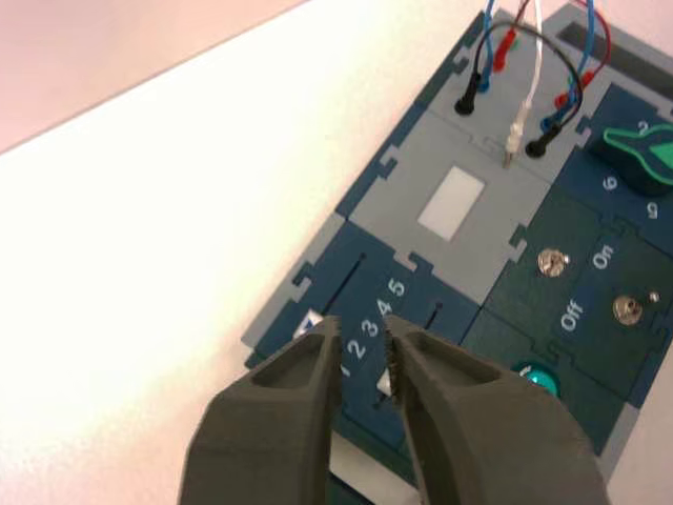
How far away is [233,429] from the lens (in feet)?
0.241

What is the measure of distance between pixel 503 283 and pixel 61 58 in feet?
1.235

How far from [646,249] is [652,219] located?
2.3 cm

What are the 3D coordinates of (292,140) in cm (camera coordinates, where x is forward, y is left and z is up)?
(38.7, 3.7, 9.5)

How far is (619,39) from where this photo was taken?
0.347 metres

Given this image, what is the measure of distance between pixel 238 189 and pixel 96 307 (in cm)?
14.0

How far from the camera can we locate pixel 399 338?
0.121 metres

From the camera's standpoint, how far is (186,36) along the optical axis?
0.390 meters

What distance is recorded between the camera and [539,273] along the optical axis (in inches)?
11.67

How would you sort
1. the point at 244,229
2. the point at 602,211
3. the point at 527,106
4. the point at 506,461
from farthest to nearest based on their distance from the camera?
the point at 244,229 → the point at 602,211 → the point at 527,106 → the point at 506,461

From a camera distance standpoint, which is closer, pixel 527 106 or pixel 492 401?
pixel 492 401

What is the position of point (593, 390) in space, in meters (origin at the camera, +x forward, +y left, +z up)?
(0.277, -0.157, -0.084)

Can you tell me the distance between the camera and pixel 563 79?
1.106ft

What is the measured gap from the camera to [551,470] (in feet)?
0.228

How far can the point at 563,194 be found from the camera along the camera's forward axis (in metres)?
0.312

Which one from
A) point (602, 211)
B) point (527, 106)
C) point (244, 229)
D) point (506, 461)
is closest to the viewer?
point (506, 461)

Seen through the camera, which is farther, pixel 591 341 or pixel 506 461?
pixel 591 341

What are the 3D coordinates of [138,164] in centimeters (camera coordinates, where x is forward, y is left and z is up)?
(37.7, 16.5, 7.3)

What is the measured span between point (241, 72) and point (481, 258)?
0.265 metres

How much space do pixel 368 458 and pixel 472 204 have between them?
6.88 inches

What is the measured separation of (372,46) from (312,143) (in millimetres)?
114

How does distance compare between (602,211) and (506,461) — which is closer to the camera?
(506,461)

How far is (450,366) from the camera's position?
0.098 metres
